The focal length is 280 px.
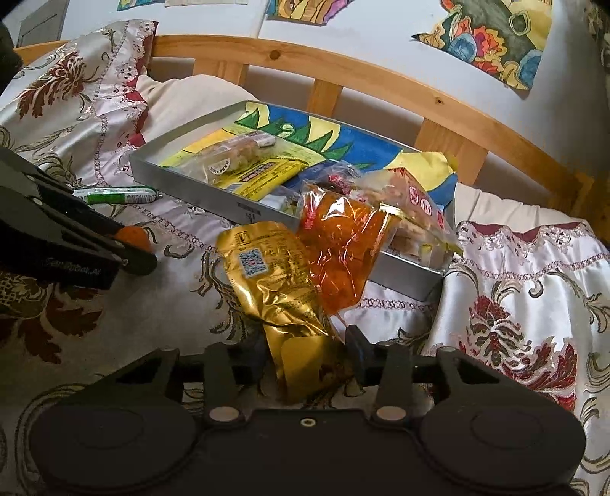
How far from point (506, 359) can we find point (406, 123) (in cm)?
38.2

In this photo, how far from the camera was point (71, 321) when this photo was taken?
0.439 ft

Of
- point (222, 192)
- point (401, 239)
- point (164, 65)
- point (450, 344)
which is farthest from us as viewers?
point (164, 65)

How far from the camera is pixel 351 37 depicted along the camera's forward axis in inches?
15.47

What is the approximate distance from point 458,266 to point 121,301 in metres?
0.25

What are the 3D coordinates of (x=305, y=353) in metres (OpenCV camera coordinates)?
(-0.001, 0.040, 0.124)

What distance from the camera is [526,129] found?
363 millimetres

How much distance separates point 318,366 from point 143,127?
0.40 meters

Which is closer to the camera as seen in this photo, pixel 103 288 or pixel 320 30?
pixel 103 288

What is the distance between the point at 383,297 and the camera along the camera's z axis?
8.40 inches

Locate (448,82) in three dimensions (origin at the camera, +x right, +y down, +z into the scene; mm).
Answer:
(245, -317, 381)

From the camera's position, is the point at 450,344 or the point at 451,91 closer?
the point at 450,344

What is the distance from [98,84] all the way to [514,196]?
0.75 m

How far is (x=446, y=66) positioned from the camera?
0.37 metres

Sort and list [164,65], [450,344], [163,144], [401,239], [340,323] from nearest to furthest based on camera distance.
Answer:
1. [450,344]
2. [340,323]
3. [401,239]
4. [163,144]
5. [164,65]

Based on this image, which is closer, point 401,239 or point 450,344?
point 450,344

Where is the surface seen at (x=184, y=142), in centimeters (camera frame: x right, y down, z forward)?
(-17.2, -16.8, 34.5)

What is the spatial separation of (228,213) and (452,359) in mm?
223

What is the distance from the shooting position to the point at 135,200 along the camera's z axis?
0.811ft

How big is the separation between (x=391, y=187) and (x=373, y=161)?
17.9cm

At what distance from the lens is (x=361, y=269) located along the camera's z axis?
19.3 cm

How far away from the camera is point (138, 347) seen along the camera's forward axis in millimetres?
139

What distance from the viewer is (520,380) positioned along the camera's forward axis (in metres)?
0.14
